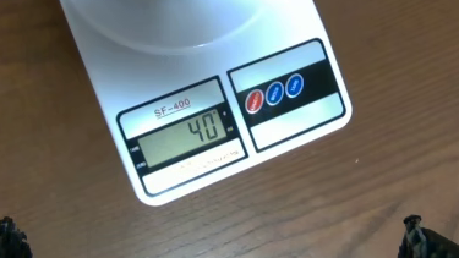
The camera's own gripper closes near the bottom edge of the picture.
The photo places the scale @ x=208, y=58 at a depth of 25 cm.
